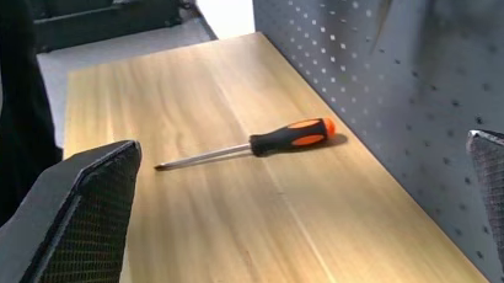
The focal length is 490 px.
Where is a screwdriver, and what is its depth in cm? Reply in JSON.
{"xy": [310, 132], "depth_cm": 48.1}
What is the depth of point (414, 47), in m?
0.350
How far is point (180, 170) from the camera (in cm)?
47.1
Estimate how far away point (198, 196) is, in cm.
43.5
